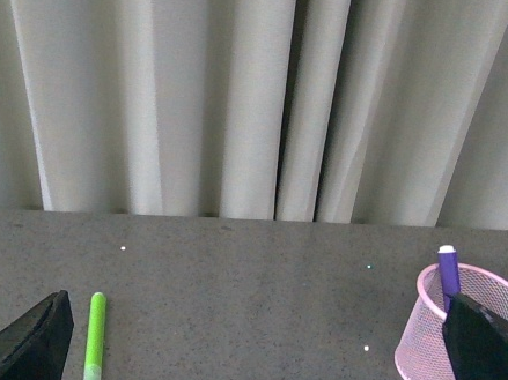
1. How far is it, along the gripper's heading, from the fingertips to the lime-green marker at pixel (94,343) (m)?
0.240 metres
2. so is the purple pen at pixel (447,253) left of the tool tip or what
nope
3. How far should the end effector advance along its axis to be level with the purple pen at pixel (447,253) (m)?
0.258 metres
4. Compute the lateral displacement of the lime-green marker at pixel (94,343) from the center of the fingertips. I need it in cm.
left: 12.0 centimetres
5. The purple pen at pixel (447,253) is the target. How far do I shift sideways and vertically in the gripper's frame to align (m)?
right: 0.200 metres and down: 0.164 metres
